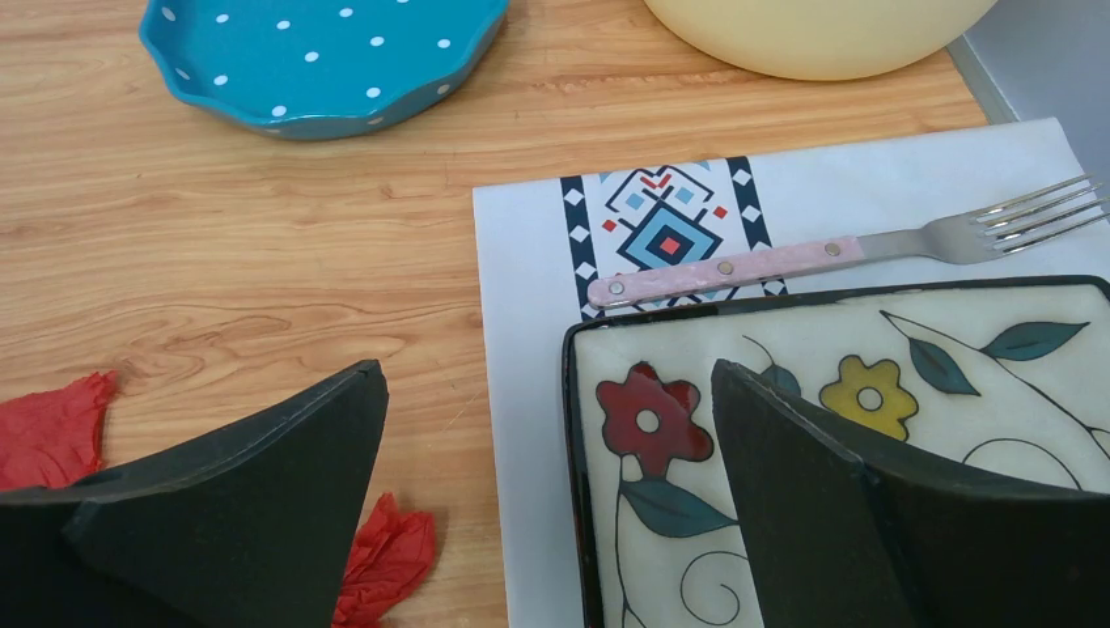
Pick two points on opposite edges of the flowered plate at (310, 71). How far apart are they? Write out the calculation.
True span ≈ 15.4 cm
Opposite edges: (161, 69), (471, 69)
Span in pixels = 471 - 161 = 310 px
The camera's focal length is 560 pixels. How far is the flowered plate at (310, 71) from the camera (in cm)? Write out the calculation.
Depth = focal length · true span / span in pixels = 560 · 15.4 / 310 = 27.8 cm
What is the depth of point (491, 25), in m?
0.29
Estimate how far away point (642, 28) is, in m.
0.32
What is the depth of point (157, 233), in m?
0.26
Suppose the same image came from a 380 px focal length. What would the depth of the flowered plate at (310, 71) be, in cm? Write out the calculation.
Depth = focal length · true span / span in pixels = 380 · 15.4 / 310 = 18.9 cm
